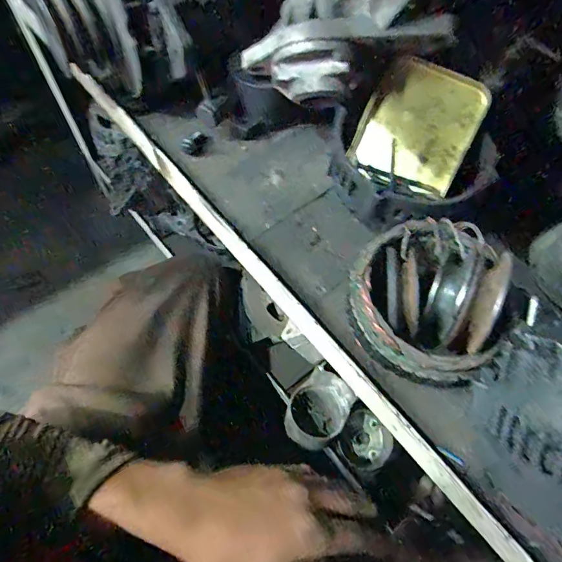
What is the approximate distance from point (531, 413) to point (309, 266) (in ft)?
0.718

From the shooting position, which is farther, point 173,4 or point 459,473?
point 173,4

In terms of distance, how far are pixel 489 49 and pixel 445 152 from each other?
0.293ft

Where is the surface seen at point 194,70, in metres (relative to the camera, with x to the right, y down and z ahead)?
(-0.090, -0.219, 0.423)

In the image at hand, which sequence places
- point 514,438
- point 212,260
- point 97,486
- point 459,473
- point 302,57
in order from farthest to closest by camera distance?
point 212,260, point 302,57, point 459,473, point 97,486, point 514,438

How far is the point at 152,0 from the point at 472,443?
0.471m

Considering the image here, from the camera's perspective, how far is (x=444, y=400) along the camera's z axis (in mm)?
329

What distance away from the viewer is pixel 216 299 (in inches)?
26.55

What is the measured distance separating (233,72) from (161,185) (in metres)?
0.327

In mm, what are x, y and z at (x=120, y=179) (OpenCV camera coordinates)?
(-285, -180, 721)

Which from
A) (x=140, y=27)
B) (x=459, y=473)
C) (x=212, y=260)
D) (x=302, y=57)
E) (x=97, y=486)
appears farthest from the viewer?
(x=212, y=260)

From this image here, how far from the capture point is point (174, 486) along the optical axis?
0.281 meters

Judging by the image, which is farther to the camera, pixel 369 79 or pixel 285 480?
pixel 369 79

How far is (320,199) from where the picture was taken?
0.424 metres

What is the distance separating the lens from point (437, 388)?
335 mm

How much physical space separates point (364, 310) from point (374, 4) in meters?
0.243

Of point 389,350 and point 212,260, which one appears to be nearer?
point 389,350

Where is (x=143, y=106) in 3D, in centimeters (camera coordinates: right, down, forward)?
(-15.5, -19.6, 45.6)

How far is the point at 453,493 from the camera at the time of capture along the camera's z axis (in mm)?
317

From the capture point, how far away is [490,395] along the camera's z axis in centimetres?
25.7

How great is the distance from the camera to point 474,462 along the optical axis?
1.005 ft

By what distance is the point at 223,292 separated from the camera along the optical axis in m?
0.674

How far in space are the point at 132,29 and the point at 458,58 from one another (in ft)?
1.000
